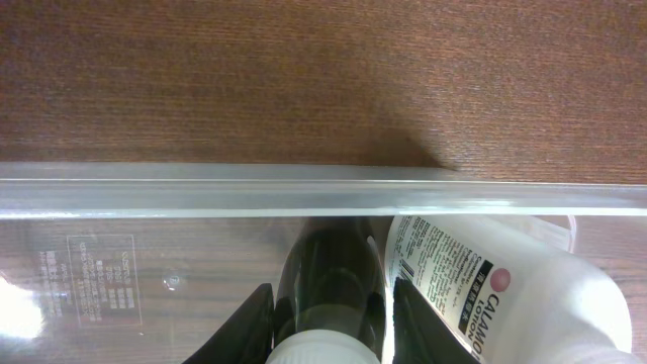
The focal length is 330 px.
Operator: With the camera looking straight north, which compass direction, west or east, leads from the white cap at 315,347 toward the white bottle at 529,304?
a: east b: west
Robot: a
Operator: If this picture were projected onto a translucent screen, which side would the container at 192,226 be on for someone watching from behind it: right or left?
a: left b: right
Robot: b
Operator: Which way, right or left in the image, would the white bottle at 529,304 be shoved if the white cap at 315,347 were pushed straight into it?
a: right b: left
Robot: a
